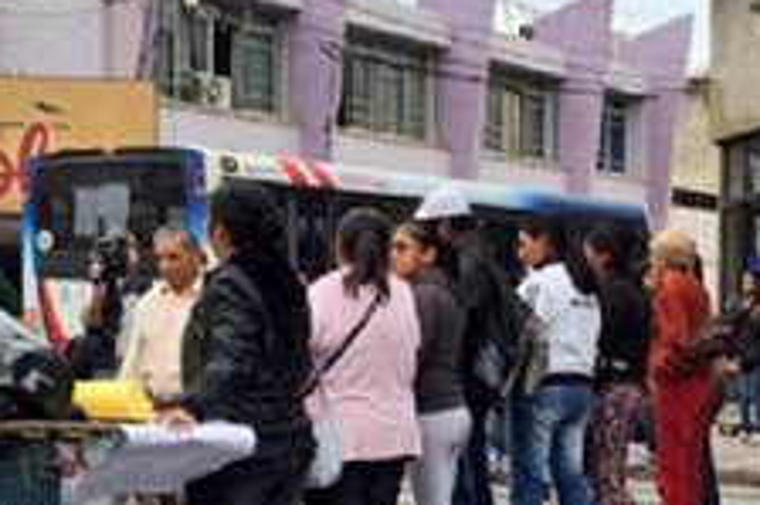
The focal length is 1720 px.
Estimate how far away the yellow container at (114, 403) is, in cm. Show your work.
Edges: (73, 402), (153, 402)
Physical size ≈ 29.0 cm
Size in the image = 153 - 73 = 80 px
Distance from the camera = focal length × physical size / size in the image = 1720 × 29.0 / 80 = 623.5 cm
